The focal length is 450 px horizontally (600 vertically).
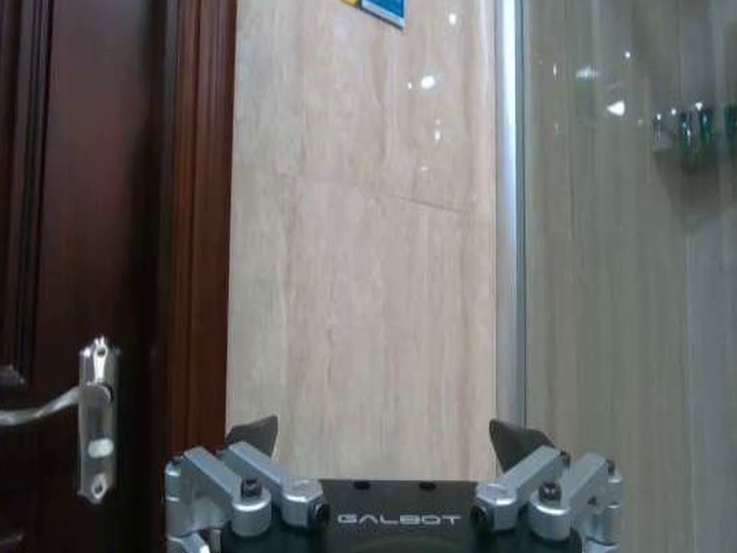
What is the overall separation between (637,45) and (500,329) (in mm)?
390

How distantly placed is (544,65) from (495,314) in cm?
34.3

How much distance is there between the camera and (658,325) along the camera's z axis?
2.086ft

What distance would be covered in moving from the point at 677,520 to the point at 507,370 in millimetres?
282

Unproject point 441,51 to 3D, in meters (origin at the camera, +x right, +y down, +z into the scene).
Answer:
(0.124, -0.287, 0.757)

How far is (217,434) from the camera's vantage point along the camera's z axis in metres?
0.50

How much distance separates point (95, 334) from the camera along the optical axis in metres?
0.53

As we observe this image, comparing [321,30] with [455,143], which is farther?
[455,143]

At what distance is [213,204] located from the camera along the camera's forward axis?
1.667 ft

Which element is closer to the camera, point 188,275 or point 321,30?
point 188,275

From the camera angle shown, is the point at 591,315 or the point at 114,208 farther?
the point at 591,315

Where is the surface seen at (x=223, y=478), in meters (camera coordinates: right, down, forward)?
(-0.043, 0.045, 0.132)

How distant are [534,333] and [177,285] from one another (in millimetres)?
584

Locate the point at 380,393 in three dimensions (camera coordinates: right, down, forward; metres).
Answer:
(0.017, 0.128, 0.651)

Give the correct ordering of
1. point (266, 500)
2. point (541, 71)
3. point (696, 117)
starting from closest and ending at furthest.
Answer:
1. point (266, 500)
2. point (696, 117)
3. point (541, 71)

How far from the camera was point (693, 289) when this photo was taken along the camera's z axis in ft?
1.95

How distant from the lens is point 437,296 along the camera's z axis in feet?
2.38

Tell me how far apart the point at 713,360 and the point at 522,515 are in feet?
1.97

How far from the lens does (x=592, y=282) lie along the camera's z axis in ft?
2.31

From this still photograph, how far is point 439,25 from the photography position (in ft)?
2.48

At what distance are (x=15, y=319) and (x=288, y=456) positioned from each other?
0.33 m

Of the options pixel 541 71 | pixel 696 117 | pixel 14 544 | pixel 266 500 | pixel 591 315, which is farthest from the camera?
pixel 541 71

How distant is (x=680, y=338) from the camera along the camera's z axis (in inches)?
23.79
